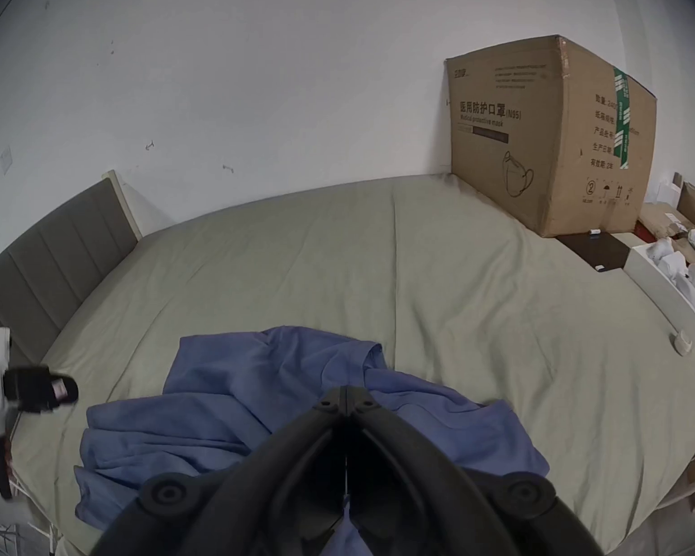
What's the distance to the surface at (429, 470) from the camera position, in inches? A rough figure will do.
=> about 2 inches
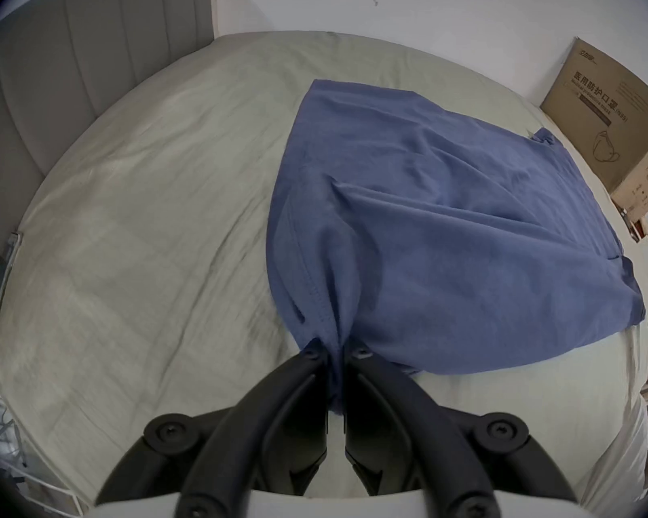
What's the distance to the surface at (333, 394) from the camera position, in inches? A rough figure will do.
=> about 4 inches
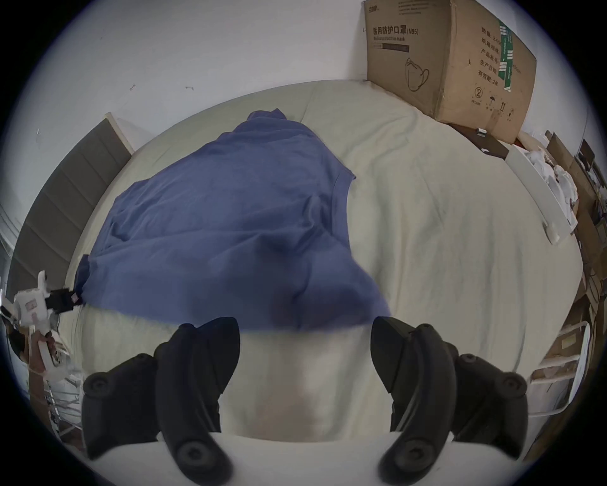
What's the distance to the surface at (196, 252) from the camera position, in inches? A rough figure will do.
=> about 8 inches
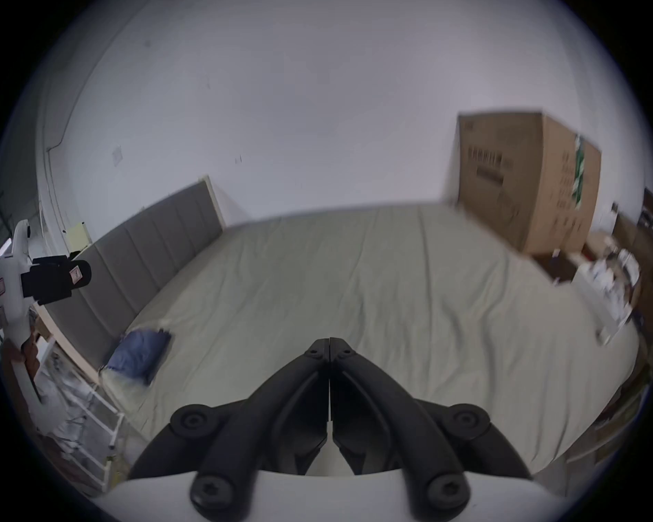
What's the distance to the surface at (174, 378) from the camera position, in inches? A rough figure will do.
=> about 13 inches
